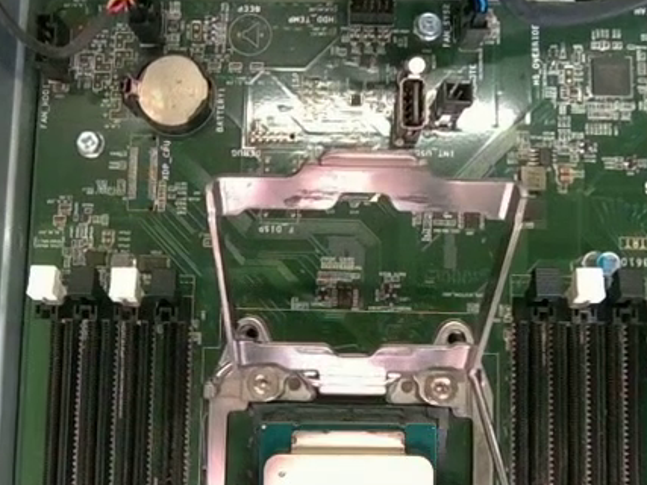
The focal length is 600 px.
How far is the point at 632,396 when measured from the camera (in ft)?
0.51

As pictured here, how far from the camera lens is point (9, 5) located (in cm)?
15.9

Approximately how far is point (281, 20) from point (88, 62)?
2.22 inches

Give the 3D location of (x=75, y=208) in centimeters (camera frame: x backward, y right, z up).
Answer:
(-16.7, -7.0, 1.0)

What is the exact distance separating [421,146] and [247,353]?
0.07 meters

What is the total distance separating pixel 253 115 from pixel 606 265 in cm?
10.3

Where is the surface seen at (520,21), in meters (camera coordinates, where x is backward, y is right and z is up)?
(-0.173, 0.056, 0.063)

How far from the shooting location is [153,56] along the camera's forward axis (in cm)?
17.2

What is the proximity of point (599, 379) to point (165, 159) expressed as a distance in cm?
13.1

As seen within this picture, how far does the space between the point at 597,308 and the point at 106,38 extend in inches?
6.08

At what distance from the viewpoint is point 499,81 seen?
0.561ft

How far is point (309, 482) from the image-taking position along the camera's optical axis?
14.6 centimetres

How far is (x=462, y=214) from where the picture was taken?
16.7 cm

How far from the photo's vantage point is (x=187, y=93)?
164 millimetres

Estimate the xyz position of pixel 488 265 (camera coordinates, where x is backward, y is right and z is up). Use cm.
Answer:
(-16.5, 4.5, -0.6)

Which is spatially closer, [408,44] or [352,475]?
[352,475]

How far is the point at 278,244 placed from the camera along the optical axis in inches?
6.53

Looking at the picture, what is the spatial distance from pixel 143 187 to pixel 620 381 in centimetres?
13.9

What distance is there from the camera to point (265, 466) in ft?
0.48
